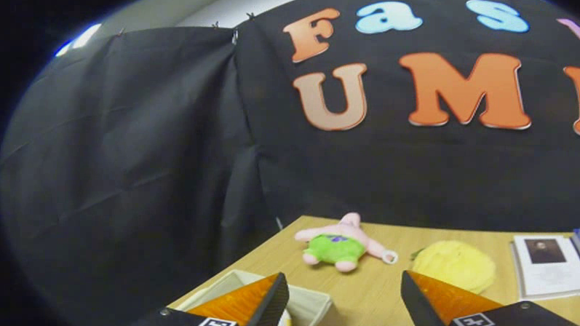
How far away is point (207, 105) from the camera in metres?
0.883

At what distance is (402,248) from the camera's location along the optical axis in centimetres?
51.5

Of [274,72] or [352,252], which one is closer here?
[352,252]

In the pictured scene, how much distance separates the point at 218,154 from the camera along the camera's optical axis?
0.955 meters

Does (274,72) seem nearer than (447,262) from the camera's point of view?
No

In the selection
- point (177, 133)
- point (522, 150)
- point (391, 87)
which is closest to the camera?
point (522, 150)

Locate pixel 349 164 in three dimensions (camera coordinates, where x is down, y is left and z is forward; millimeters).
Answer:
(5, -194, 763)

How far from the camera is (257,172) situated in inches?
41.23

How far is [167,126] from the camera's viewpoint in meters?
0.780

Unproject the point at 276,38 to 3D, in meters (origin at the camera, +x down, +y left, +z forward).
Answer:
(-0.537, 0.080, 0.789)

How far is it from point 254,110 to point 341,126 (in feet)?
1.306

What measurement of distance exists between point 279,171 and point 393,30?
2.389 ft

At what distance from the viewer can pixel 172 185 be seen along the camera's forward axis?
2.685 ft

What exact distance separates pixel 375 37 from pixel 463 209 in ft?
2.081

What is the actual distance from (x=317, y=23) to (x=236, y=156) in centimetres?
66.3

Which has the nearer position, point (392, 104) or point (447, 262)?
point (447, 262)

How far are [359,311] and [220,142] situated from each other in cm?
84.3

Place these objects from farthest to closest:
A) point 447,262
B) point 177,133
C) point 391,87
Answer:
point 177,133, point 391,87, point 447,262

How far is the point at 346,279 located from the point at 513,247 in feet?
1.392

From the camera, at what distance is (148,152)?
74.0 cm

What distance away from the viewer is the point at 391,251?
47.2 centimetres

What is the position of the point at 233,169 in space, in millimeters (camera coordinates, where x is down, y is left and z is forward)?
(28, 240, 1000)

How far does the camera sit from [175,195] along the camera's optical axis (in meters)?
0.833
